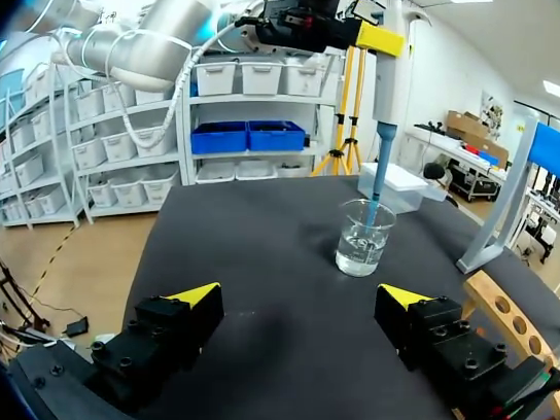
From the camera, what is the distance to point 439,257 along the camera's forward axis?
10.94 inches

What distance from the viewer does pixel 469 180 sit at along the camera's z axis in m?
2.14

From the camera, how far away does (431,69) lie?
190.5cm

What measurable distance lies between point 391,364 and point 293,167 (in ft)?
6.68

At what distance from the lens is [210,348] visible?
0.558ft

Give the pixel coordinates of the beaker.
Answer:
(362, 239)

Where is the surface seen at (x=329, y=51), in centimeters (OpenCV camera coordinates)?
(33.8, -117.3, 126.7)

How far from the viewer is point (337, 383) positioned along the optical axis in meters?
0.14

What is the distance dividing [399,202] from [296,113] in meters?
1.90

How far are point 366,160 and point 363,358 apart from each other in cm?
256.7

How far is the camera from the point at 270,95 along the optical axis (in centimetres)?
137.8

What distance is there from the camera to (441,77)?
6.465 feet

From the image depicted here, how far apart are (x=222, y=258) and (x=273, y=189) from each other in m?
0.23

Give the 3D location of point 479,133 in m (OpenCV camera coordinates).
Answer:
(3.089, -1.237, 2.165)

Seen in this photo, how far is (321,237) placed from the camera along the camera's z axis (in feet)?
1.09

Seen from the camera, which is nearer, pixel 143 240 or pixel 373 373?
pixel 373 373

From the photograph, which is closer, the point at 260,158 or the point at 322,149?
the point at 322,149

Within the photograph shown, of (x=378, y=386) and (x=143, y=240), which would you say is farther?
(x=143, y=240)
